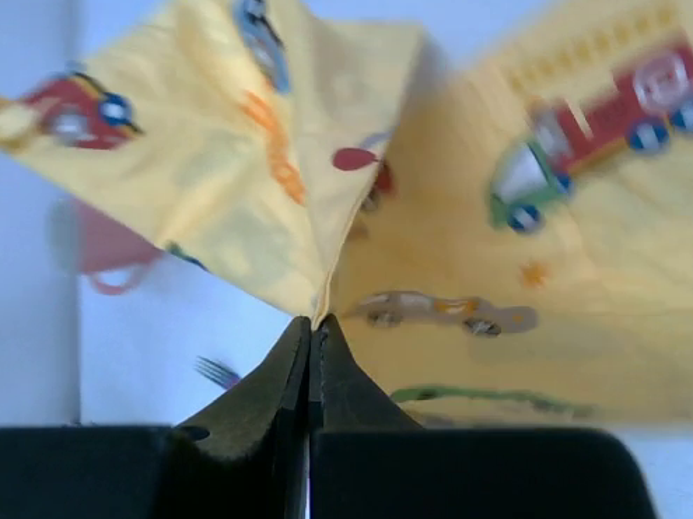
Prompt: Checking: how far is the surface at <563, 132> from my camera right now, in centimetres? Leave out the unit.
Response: 33.2

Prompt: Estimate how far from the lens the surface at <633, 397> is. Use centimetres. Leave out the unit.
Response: 31.2

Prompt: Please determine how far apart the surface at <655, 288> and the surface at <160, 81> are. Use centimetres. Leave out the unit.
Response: 31.8

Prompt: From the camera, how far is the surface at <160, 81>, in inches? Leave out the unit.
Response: 13.5

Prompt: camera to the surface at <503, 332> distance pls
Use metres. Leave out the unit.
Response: 0.355

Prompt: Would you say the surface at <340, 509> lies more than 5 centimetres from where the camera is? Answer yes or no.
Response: no

